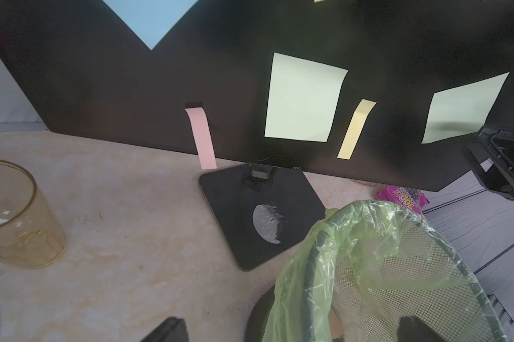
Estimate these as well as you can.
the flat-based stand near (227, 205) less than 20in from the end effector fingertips yes
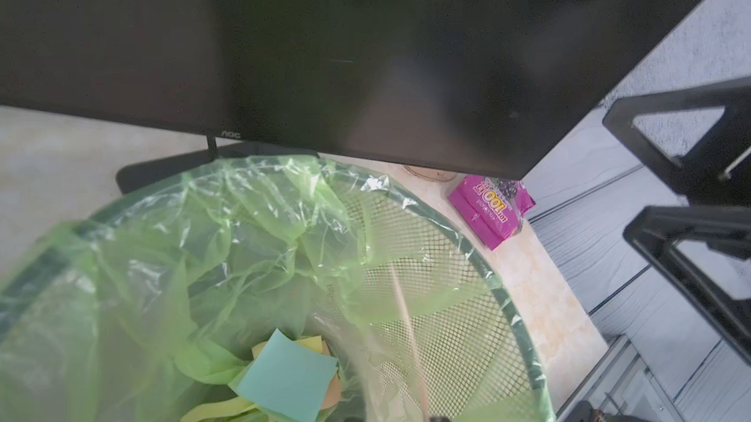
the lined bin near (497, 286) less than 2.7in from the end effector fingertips no
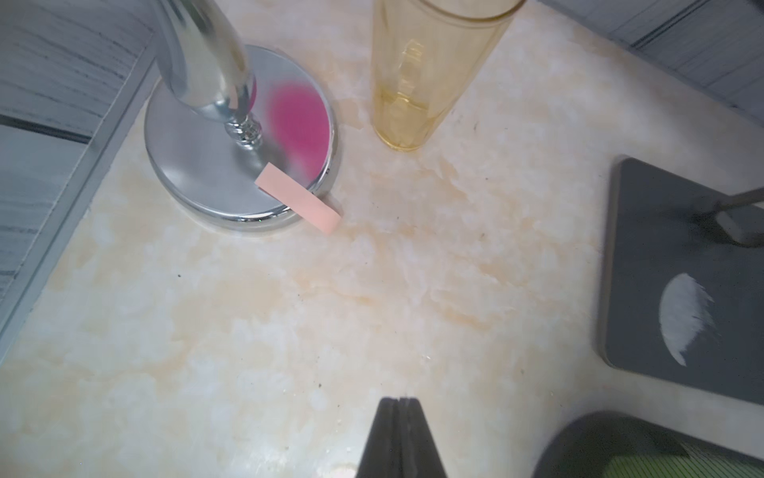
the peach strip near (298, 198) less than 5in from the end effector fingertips no
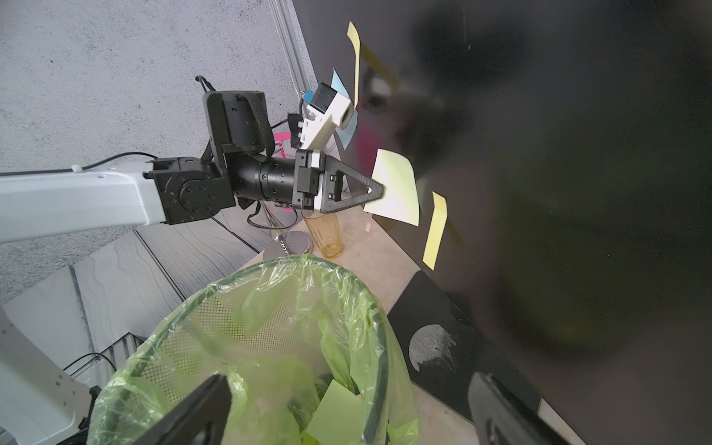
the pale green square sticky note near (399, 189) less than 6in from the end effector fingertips no
